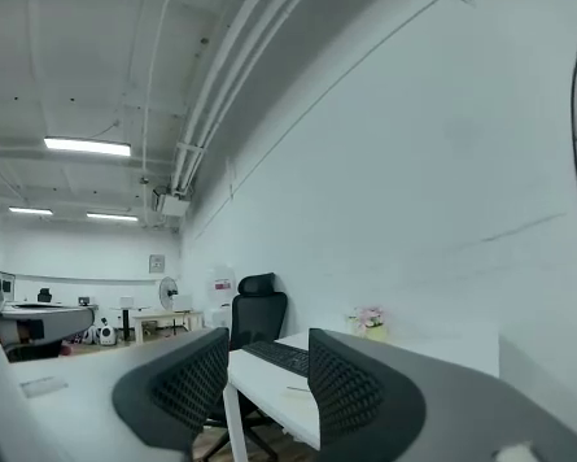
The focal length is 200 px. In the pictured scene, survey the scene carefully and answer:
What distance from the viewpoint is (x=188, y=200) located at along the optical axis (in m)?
3.537

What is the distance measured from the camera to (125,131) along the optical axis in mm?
2312

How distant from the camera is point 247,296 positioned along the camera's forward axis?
4.741 ft

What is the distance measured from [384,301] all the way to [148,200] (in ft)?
15.818

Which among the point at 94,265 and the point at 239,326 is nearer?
the point at 239,326

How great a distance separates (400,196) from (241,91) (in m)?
2.524

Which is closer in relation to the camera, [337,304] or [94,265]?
[337,304]

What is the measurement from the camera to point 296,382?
45.6 centimetres

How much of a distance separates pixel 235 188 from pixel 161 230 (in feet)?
14.441

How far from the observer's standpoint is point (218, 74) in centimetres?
135.6

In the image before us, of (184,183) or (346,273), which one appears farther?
(184,183)

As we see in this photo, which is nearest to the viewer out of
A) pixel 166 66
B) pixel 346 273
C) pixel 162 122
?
pixel 346 273

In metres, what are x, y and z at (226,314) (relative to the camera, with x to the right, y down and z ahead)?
(-0.604, 0.830, 1.772)

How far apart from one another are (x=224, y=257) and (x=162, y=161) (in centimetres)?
234.6

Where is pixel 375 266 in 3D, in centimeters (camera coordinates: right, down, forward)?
(38.7, 15.6, 83.6)

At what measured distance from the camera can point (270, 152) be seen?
1607 millimetres

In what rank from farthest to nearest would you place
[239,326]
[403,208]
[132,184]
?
1. [132,184]
2. [239,326]
3. [403,208]

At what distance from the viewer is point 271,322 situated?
1.222m

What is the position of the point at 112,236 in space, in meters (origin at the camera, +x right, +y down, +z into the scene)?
(-4.976, 0.138, 4.277)

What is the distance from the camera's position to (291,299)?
1.264 meters

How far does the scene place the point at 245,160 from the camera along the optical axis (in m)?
1.998

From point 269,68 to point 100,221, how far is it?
5.800 meters

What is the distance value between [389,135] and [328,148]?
0.370 metres
